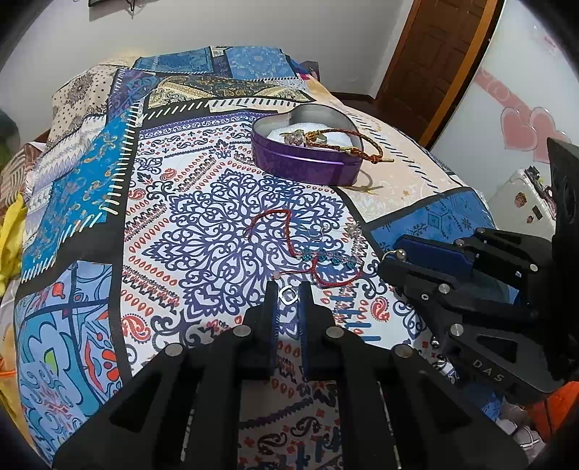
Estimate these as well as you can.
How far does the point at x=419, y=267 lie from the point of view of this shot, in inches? About 4.6in from the camera.
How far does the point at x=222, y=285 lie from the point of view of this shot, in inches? About 4.6in from the camera.
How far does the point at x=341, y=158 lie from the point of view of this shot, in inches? About 6.4in from the camera.
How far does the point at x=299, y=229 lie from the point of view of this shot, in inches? About 6.0in from the camera.
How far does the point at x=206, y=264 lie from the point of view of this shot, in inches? About 4.9in from the camera.
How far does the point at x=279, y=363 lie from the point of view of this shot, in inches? About 3.7in from the camera.
